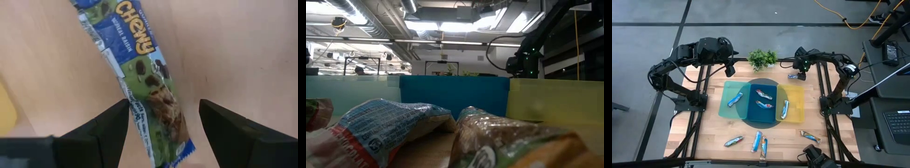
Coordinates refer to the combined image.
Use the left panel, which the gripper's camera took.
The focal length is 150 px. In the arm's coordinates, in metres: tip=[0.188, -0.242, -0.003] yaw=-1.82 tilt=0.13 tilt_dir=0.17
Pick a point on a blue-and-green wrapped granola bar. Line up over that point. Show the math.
Blue-and-green wrapped granola bar: at (139, 70)
Spot straight below the gripper: (163, 108)
Error right in the image ≈ -0.015 m
Error up in the image ≈ 0.030 m
Image right, in the arm's axes = (cos(yaw), sin(yaw)) = (cos(-1.82), sin(-1.82)) = (-0.247, -0.969)
Image up, in the arm's axes = (-sin(yaw), cos(yaw)) = (0.969, -0.247)
Move = error right × image right + error up × image up = -0.015 × (-0.247, -0.969) + 0.030 × (0.969, -0.247) = (0.033, 0.007) m
Goal = tip + move = (0.188, -0.242) + (0.033, 0.007) = (0.221, -0.235) m
Distance to move = √(0.033² + 0.007²) = 0.034 m
Lined up before the move (within 0.02 m)? 0.034 ≥ 0.02, so no
